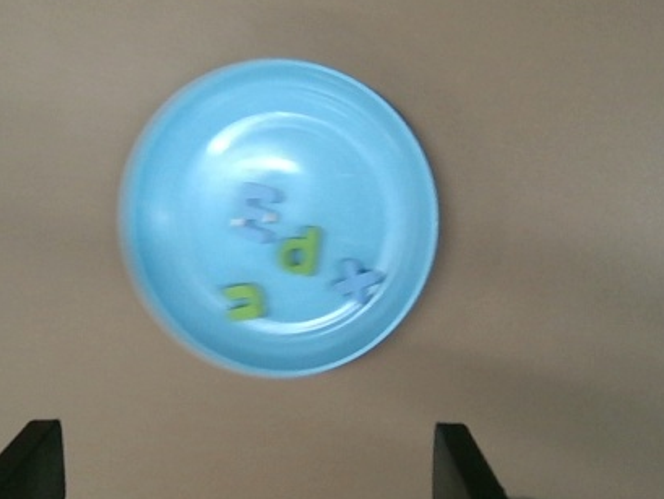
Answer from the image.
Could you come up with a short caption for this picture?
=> A handful of colourful toy letters scattered on a round dish, seen from above.
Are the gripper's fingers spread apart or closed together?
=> The gripper's fingers are spread wide apart.
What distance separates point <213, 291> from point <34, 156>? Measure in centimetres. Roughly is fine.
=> 16 cm
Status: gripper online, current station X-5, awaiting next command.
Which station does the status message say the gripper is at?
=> It says the gripper is at station X-5.
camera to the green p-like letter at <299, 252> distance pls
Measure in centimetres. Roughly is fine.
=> 41 cm
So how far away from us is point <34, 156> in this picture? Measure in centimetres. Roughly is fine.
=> 42 cm
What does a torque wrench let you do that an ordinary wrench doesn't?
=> It lets you tighten a bolt or nut to a specific, measured torque.
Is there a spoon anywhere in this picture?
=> No, there isn't.
